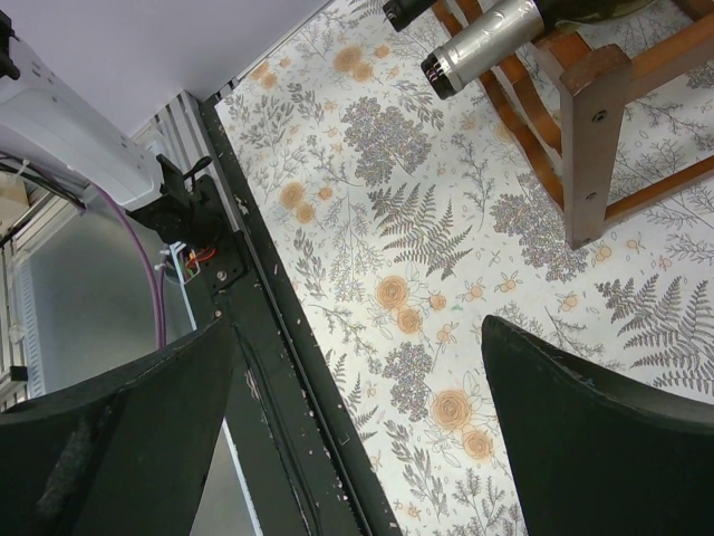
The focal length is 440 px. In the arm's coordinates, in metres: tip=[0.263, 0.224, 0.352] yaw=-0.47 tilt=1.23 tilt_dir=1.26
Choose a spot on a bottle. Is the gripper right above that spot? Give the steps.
Bottle: at (511, 22)
Spot straight below the gripper: (496, 390)
Error right in the picture ~ 0.065 m
Error up in the picture ~ 0.180 m
Picture right, in the arm's axes = (cos(yaw), sin(yaw)) = (cos(-0.47), sin(-0.47)) = (0.892, -0.453)
Picture up, in the arm's axes = (-sin(yaw), cos(yaw)) = (0.453, 0.892)
Move = error right * picture right + error up * picture up = 0.065 * (0.892, -0.453) + 0.180 * (0.453, 0.892) = (0.140, 0.131) m
Target = tip + move = (0.263, 0.224) + (0.140, 0.131) = (0.403, 0.355) m
Distance to move = sqrt(0.140**2 + 0.131**2) = 0.192 m
Lined up (within 0.02 m)? 0.192 >= 0.02, so no
